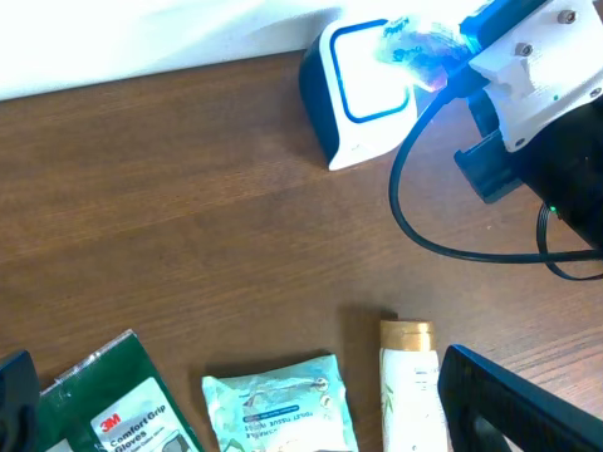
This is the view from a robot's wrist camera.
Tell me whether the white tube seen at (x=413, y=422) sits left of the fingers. No.
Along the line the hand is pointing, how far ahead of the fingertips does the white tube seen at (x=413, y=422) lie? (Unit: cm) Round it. Approx. 17 cm.
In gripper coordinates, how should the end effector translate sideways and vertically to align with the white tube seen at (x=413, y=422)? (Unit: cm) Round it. 15 cm right / 24 cm down.
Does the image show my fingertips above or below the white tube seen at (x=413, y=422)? Above.
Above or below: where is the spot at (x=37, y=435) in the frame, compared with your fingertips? Below.
